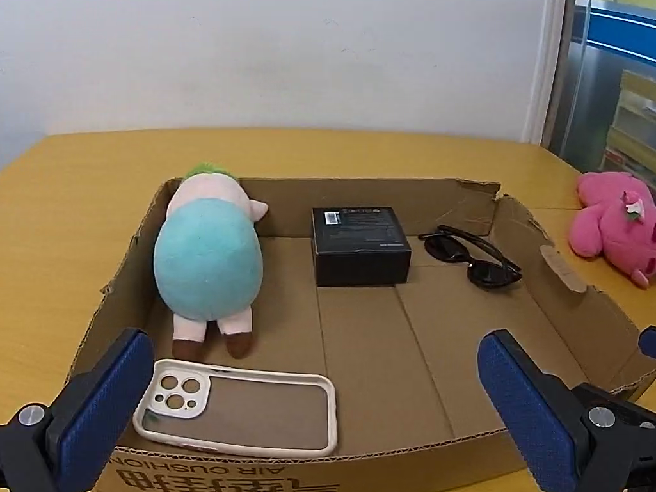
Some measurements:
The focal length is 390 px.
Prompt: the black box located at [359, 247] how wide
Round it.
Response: 4 inches.

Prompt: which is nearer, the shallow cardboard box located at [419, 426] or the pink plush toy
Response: The shallow cardboard box.

